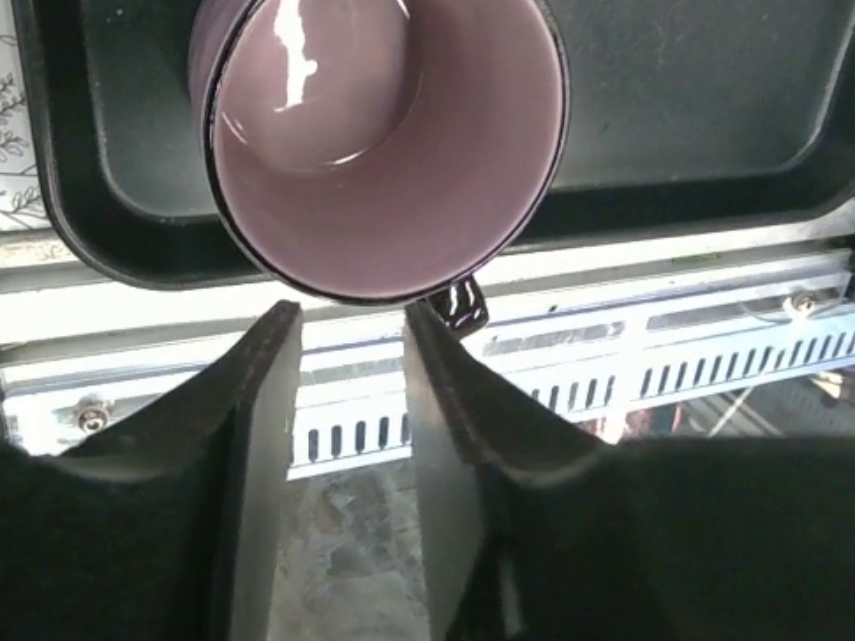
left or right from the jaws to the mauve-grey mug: right
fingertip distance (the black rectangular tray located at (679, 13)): 0.201m
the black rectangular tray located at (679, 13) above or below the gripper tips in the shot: above
